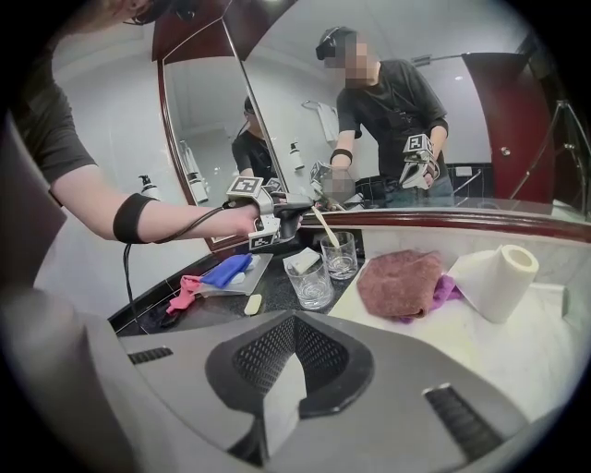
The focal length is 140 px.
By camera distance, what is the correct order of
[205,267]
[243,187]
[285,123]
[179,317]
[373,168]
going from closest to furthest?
[243,187], [179,317], [205,267], [285,123], [373,168]

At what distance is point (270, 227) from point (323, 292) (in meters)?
0.161

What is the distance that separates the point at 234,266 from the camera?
40.6cm

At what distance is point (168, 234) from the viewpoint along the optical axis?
0.205 meters

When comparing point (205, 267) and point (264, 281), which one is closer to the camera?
point (264, 281)

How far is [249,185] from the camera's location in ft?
0.868

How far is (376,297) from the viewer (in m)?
0.216

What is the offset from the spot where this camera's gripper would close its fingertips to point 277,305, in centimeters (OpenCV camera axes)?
(-3.7, 9.9, 19.8)

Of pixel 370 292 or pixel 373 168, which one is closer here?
pixel 370 292

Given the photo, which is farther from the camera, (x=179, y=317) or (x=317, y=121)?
(x=317, y=121)

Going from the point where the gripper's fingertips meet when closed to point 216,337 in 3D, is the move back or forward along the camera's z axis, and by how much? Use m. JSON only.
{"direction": "back", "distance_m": 0.052}

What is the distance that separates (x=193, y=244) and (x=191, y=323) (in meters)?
0.323

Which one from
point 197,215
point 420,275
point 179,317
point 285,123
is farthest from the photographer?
point 285,123

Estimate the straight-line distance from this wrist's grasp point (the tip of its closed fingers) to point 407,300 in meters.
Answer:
0.179

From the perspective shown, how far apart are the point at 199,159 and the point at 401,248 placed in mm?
1980

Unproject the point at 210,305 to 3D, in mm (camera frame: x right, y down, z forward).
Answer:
(-269, 204, 370)

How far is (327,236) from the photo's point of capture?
1.113ft

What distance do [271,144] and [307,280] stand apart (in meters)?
0.787

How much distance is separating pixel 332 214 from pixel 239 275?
1.024 ft

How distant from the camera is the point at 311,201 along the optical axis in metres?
0.317

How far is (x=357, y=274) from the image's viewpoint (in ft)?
1.012

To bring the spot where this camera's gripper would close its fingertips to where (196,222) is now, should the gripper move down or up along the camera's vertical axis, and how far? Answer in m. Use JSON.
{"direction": "up", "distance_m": 0.086}

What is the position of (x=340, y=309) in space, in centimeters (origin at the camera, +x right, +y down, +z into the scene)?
(8.4, 13.2, 24.4)

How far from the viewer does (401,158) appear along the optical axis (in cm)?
59.0

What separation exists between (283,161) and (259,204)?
25.64 inches

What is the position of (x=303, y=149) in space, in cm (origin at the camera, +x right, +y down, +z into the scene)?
(4.9, -63.4, 86.8)

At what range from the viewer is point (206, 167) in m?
1.379
